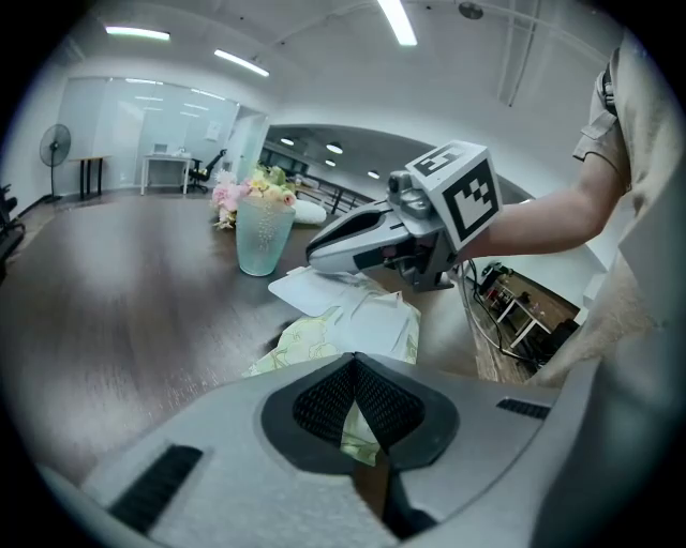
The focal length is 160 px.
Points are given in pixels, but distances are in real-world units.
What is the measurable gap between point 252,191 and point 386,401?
0.399 metres

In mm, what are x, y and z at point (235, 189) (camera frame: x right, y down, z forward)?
(-242, -182, 287)

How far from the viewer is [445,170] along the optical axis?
109mm

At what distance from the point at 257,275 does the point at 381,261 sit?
17.2 cm

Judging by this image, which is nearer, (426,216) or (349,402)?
(349,402)

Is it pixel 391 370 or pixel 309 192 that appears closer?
pixel 391 370

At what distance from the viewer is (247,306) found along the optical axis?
164 millimetres

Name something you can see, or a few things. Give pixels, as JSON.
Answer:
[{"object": "white flap lid", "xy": [313, 289]}]

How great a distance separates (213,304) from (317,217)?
478 millimetres

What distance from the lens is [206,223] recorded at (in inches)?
11.11

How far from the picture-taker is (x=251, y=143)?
3.653 m

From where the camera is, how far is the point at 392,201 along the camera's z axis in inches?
6.76

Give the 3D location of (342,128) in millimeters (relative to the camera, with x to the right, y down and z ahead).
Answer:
(-93, -2891, 2593)

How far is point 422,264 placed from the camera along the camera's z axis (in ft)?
0.519

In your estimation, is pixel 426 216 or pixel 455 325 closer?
pixel 426 216

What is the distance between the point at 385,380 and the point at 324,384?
0.031 m

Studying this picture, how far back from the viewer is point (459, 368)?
202 millimetres

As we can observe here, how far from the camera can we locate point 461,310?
41.2 centimetres
